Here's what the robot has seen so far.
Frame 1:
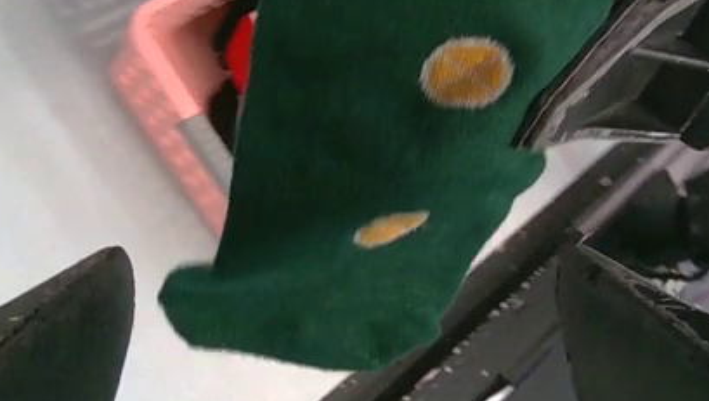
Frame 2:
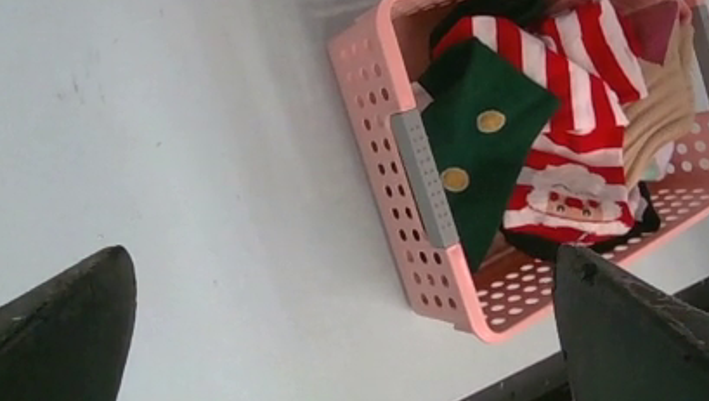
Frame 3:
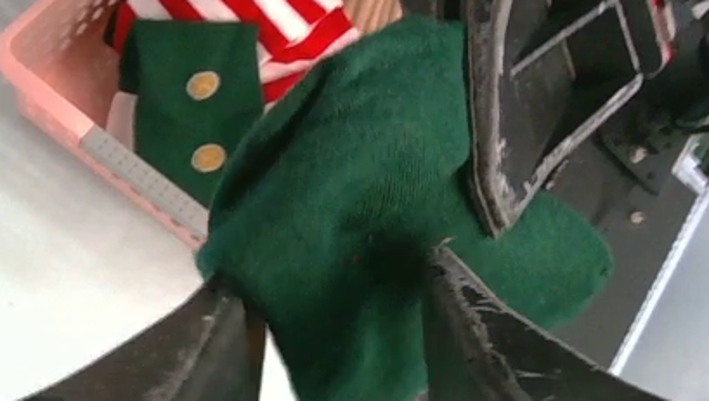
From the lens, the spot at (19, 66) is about 14.5in away.
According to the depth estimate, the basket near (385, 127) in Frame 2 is 17.5in from the camera.
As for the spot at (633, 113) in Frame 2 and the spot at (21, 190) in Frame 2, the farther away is the spot at (633, 113) in Frame 2.
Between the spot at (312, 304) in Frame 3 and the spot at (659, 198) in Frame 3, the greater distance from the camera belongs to the spot at (659, 198) in Frame 3.
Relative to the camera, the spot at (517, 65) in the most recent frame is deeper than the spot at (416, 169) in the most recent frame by 1.1in.
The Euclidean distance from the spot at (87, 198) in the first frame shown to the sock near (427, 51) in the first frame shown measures 13.7in.
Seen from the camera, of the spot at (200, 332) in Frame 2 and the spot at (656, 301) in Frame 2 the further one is the spot at (200, 332) in Frame 2.
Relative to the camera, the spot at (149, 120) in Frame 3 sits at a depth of 16.6in.
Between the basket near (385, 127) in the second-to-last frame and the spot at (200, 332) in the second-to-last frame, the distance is 6.3in.
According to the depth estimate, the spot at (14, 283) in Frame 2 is 15.0in from the camera.
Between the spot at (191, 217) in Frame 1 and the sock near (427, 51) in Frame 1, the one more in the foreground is the sock near (427, 51) in Frame 1.
